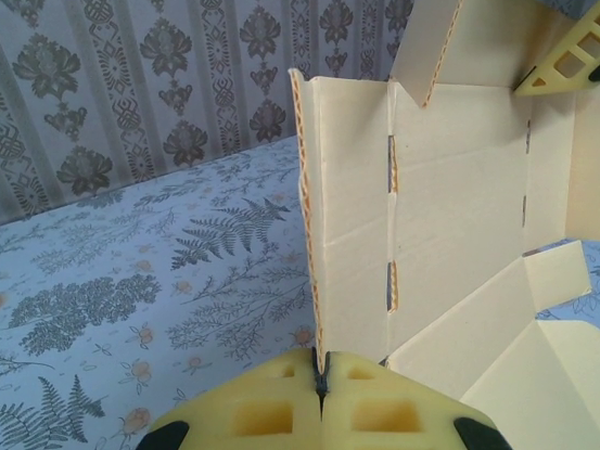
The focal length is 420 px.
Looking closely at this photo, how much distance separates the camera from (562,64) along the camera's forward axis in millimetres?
184

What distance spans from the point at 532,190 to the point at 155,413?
0.967 ft

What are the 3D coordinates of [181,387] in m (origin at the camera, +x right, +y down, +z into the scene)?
(-0.090, 0.124, 0.326)

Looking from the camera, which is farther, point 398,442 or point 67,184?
point 67,184

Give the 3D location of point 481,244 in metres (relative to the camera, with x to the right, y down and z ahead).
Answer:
(0.088, 0.009, 0.203)

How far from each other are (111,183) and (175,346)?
1.086ft

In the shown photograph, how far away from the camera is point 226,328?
372 millimetres

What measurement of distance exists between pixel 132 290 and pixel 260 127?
36.9 cm

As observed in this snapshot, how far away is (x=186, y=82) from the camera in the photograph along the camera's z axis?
0.59 metres

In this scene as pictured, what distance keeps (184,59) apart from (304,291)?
37.2 centimetres

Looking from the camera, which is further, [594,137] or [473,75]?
[594,137]

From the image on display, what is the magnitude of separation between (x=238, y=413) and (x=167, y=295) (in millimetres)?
358

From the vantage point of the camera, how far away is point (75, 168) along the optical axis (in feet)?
1.85

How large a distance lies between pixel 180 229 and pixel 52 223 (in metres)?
0.16

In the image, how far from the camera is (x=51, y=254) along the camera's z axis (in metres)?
0.46

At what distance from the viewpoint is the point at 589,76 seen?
0.583ft

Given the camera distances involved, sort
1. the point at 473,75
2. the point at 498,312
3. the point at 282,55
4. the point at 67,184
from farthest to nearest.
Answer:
the point at 282,55
the point at 67,184
the point at 498,312
the point at 473,75

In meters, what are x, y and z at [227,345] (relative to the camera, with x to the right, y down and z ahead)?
(-0.061, 0.101, 0.357)

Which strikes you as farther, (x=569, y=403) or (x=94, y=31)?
(x=94, y=31)

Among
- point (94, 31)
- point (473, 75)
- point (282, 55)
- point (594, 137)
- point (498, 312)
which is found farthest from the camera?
point (282, 55)

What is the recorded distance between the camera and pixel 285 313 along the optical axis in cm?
38.2

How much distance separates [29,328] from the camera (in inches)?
14.95

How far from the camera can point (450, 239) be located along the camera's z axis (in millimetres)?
178
